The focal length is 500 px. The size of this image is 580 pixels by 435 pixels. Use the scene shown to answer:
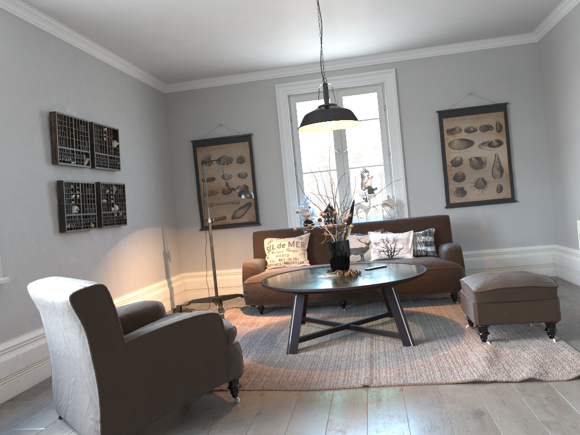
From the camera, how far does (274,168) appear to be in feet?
20.3

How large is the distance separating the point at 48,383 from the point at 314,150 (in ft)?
12.6

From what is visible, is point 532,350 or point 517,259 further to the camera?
point 517,259

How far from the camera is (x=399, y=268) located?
4031mm

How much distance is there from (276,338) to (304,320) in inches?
17.7

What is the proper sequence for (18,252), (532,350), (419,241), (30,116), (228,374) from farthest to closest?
(419,241) > (30,116) > (18,252) > (532,350) > (228,374)

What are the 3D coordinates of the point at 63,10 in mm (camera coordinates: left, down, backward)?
(1754, -1575, -3883)

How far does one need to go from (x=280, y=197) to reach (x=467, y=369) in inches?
143

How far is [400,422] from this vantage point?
7.74 ft

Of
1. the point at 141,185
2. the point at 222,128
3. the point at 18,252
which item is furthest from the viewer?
the point at 222,128

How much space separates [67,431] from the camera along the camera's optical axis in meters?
2.62

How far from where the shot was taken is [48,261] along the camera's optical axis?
150 inches

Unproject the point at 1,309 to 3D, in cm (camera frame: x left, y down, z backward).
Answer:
(189, 62, -329)

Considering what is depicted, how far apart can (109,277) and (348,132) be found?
3181mm

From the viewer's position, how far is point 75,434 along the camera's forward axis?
102 inches

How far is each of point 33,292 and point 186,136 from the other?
393 centimetres

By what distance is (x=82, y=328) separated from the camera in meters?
2.24

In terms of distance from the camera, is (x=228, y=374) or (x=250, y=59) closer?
(x=228, y=374)

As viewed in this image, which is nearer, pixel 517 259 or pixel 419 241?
pixel 419 241

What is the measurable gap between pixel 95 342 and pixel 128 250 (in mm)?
2914

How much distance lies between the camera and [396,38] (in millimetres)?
5333

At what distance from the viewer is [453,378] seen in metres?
2.82

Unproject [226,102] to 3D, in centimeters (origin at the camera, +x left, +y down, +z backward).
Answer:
(79, -139, -625)
